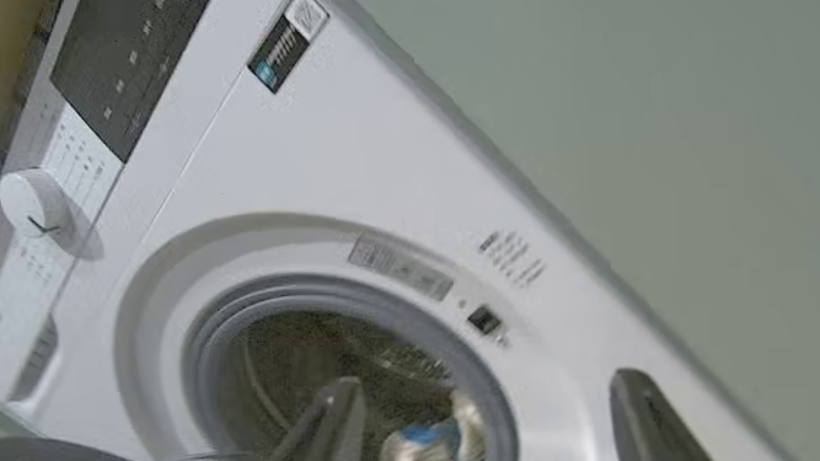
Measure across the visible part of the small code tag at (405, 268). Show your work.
Physical size ≈ 7.8 cm
Edges: (354, 246), (450, 288)
Size in pixels = sqrt((450 - 354)^2 + (288 - 246)^2) = 105 px
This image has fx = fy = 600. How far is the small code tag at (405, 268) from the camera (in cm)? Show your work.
Depth = focal length * physical size / size in pixels = 600 * 7.8 / 105 = 44.6 cm
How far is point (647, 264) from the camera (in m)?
0.401
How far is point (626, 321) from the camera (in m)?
0.426
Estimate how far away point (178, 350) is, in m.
0.547
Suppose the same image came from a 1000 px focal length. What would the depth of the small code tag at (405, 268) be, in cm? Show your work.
Depth = focal length * physical size / size in pixels = 1000 * 7.8 / 105 = 74.3 cm
